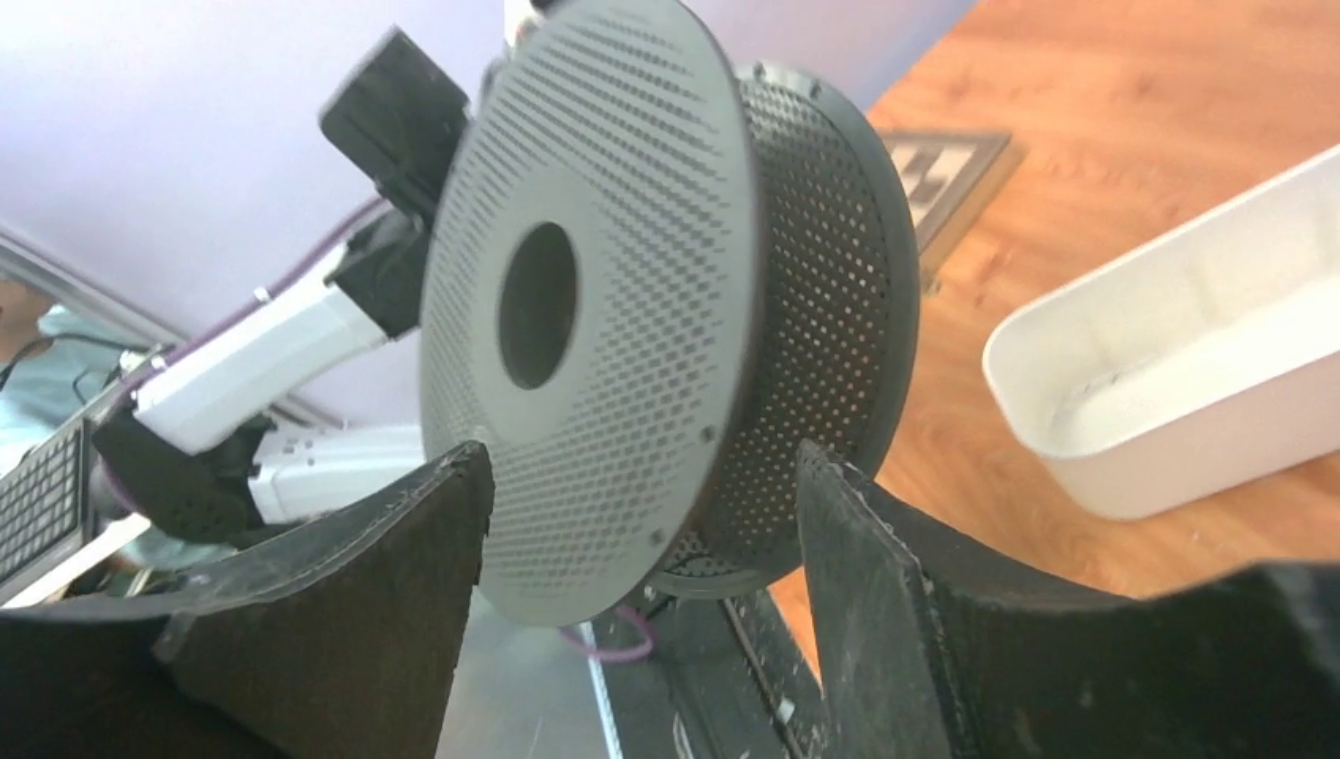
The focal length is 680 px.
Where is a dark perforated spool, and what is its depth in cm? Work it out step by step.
Position in the image: (844, 291)
Edge pixels: (763, 583), (846, 100)
Size in the image = sqrt((846 - 763)^2 + (583 - 100)^2) = 490 px
True size: about 15.0 cm
Distance from the camera = focal length * true size / size in the image = 680 * 15.0 / 490 = 20.8 cm
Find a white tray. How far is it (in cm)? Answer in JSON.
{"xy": [1160, 370], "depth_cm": 38.5}
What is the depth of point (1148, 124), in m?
0.493
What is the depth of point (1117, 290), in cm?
36.2
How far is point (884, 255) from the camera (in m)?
0.189
